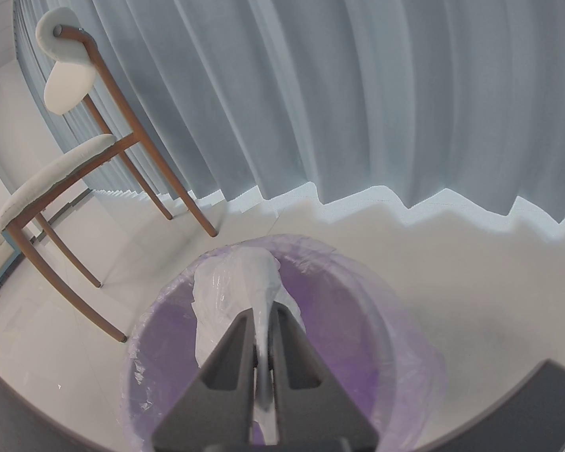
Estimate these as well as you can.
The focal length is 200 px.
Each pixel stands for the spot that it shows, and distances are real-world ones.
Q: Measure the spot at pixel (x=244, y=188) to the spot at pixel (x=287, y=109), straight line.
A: 33.5 centimetres
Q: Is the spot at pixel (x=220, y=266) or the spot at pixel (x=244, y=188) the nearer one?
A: the spot at pixel (x=220, y=266)
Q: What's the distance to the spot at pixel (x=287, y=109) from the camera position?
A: 49.6 centimetres
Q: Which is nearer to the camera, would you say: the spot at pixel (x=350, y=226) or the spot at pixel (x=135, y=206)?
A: the spot at pixel (x=350, y=226)
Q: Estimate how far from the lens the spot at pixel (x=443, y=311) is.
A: 29.7 centimetres
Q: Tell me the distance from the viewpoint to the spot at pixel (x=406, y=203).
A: 44.7 centimetres
